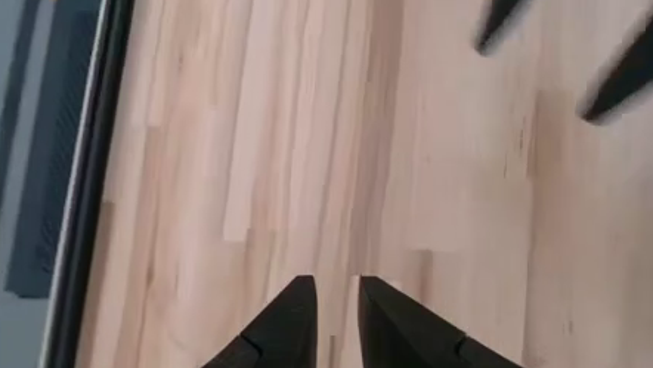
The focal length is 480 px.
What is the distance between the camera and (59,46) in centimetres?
80.8

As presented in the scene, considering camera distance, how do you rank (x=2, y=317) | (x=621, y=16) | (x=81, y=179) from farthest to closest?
(x=2, y=317), (x=81, y=179), (x=621, y=16)

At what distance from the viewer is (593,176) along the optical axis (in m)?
0.381

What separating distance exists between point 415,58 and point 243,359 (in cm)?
39.7

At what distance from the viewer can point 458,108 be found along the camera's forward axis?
412 millimetres

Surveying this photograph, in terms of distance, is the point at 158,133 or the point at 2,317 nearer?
the point at 158,133

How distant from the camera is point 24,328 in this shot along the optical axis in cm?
135.5

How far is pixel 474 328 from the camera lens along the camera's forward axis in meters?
0.371

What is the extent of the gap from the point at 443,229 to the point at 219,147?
215 mm

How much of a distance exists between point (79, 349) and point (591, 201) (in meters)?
0.462

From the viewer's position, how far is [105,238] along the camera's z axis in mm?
447

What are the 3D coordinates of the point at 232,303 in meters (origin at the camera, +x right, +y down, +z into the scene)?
(-0.083, 0.105, 0.410)

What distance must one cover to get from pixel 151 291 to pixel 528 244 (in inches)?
12.82

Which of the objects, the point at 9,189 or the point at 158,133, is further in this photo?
the point at 9,189

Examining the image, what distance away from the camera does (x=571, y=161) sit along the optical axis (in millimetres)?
387

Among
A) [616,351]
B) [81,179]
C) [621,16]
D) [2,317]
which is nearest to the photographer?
[616,351]

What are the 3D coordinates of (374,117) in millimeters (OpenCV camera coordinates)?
(41, -57, 424)

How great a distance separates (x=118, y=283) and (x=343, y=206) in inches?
8.83

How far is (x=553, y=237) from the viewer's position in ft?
1.234

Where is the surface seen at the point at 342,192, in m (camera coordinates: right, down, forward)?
(0.012, 0.008, 0.414)

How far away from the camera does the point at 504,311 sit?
0.370 metres

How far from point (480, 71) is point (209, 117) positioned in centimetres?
24.5

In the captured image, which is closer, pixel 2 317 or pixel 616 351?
pixel 616 351
